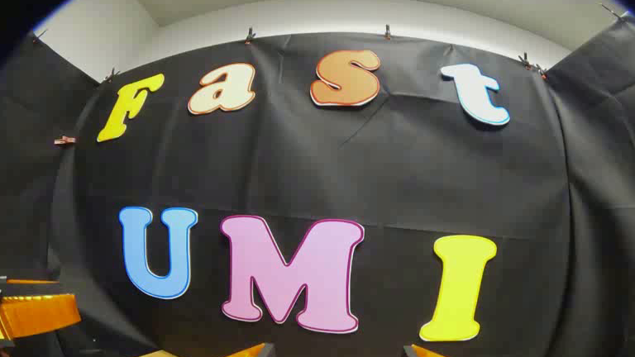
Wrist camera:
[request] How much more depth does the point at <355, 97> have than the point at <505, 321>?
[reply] 26.6cm
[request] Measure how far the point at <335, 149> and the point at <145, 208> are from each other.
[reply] 59.3cm
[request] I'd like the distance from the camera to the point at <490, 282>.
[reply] 46.2cm
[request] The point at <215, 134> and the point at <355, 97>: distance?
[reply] 40.4cm
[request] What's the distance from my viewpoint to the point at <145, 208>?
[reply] 67.6cm
